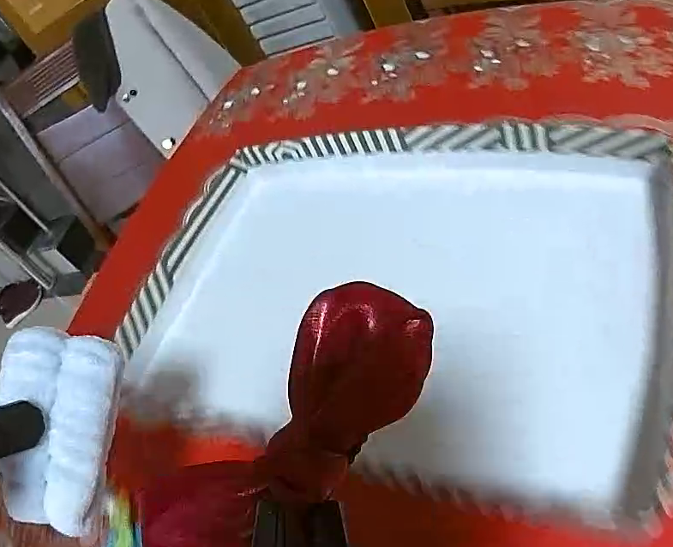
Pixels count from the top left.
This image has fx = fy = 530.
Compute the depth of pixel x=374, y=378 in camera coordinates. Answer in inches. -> Maybe 4.7 in.
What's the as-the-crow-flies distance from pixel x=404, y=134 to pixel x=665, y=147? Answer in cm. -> It comes to 17.4 cm.
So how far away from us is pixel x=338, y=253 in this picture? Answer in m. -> Estimated at 0.351 m.
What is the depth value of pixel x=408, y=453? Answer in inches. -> Approximately 9.4 in.
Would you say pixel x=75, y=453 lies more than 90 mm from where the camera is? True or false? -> true
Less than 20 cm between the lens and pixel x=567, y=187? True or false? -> false
